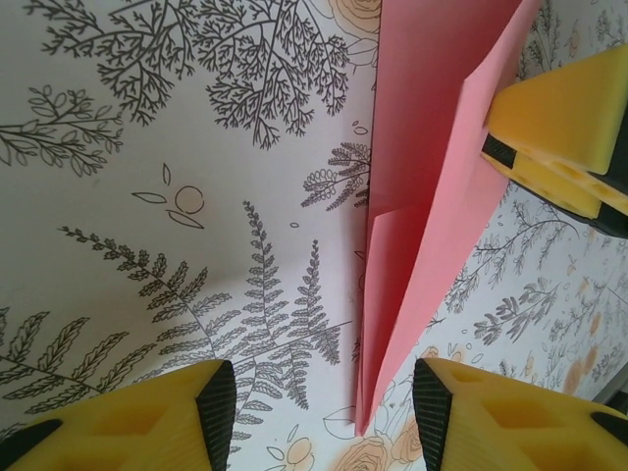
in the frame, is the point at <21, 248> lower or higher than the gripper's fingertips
Higher.
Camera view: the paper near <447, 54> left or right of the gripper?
Right.
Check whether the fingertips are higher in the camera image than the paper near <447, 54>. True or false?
False.
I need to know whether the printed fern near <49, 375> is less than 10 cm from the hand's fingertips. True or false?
True.
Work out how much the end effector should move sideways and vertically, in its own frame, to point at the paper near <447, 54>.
Right 4.7 cm, up 7.1 cm.
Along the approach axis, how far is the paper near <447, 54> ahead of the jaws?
About 8.9 cm.
